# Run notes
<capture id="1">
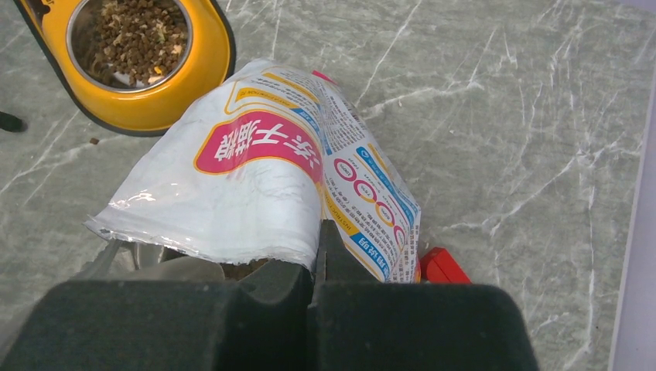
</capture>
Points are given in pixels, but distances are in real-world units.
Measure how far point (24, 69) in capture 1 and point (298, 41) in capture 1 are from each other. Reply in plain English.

Best guess: 34.6cm.

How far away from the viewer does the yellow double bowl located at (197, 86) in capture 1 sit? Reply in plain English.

Around 40.2cm.

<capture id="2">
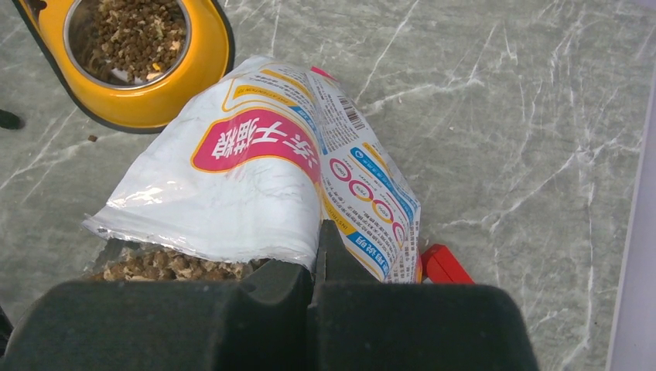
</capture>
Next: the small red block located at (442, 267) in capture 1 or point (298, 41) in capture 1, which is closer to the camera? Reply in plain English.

It looks like the small red block located at (442, 267) in capture 1 is nearer.

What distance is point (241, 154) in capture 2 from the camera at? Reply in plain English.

I'd say 15.1cm.

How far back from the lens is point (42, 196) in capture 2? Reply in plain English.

The depth is 39.5cm.

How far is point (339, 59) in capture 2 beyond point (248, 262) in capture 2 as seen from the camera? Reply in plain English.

Just about 32.1cm.

